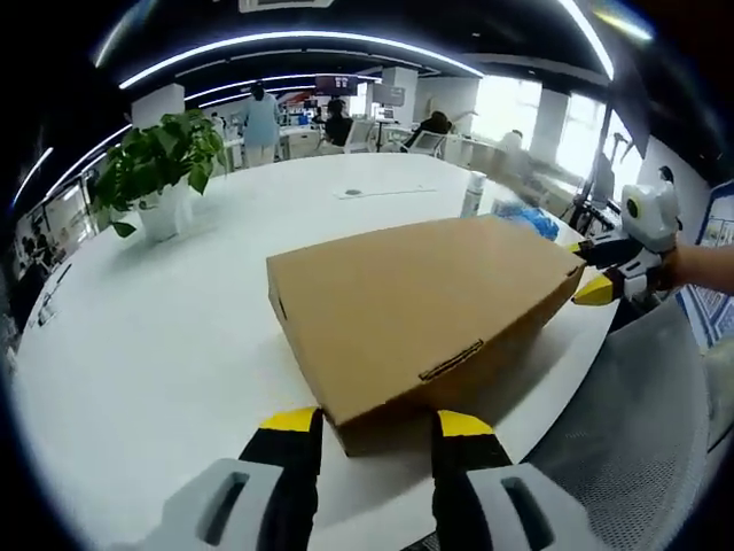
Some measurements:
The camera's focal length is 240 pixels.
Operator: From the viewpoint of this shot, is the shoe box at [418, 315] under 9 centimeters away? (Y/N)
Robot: N.
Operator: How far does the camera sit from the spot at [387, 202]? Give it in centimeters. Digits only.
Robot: 52.9
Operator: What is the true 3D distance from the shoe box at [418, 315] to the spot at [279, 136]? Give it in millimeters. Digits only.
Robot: 2971
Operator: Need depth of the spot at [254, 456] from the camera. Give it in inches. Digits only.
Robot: 2.4
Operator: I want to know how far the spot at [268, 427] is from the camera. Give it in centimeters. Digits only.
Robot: 8.3
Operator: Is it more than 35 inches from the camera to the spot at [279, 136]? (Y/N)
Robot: Y.
